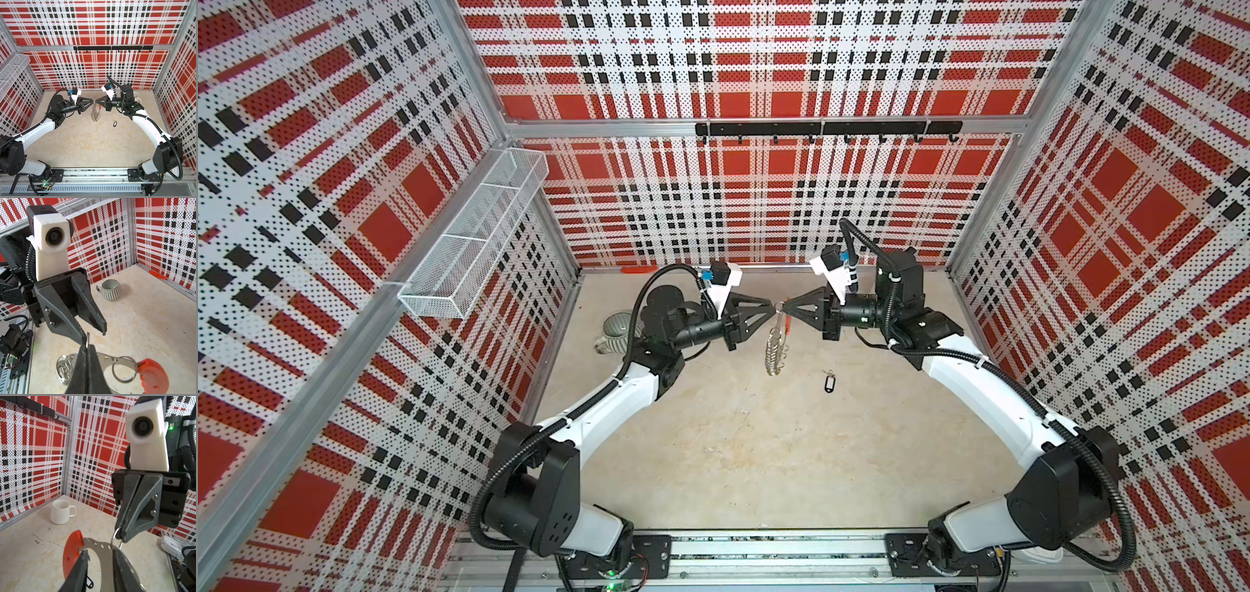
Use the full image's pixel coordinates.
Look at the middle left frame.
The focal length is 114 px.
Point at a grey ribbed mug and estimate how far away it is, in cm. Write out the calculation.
Position in the image: (111, 290)
Edge pixels: (105, 281), (115, 300)
Size in the image = √((115 − 105)² + (300 − 281)²) = 21 px
Real size ≈ 10.8 cm
Depth = focal length × real size ÷ size in the image = 114 × 10.8 ÷ 21 = 58.6 cm
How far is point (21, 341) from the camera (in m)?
0.494
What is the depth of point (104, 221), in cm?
64.6
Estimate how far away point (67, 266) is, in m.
0.176
